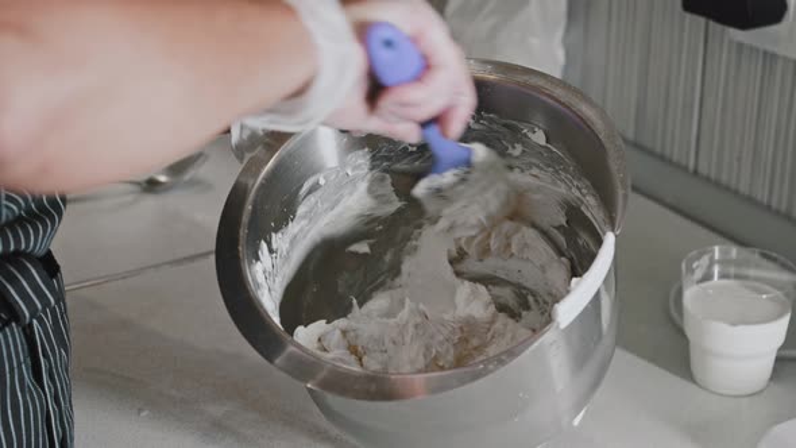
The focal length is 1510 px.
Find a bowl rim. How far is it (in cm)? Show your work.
Pixel: (350, 375)
Endpoints: (248, 339), (613, 128)
Apparent span = √((613 - 248)² + (339 - 128)²) = 422 px
Real span ≈ 31.0 cm
Depth = focal length × real span / apparent span = 1510 × 31.0 / 422 = 110.9 cm
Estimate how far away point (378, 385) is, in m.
1.052
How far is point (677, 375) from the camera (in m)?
1.353
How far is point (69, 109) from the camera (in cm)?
86.7
